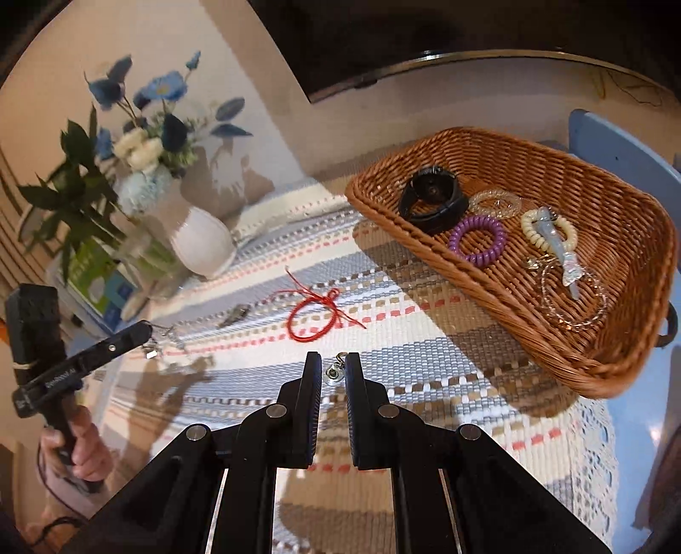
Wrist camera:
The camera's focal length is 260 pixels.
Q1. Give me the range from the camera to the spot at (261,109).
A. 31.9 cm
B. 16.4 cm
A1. A. 31.9 cm

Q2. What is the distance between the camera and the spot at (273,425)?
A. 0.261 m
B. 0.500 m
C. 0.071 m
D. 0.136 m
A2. C. 0.071 m

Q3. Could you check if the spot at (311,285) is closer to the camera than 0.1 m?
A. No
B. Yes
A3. A. No

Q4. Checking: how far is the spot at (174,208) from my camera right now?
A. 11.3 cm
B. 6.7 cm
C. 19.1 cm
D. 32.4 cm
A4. D. 32.4 cm

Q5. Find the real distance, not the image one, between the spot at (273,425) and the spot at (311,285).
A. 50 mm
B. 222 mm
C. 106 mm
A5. B. 222 mm

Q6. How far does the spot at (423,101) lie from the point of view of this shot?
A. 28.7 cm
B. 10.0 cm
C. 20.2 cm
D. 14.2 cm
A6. A. 28.7 cm

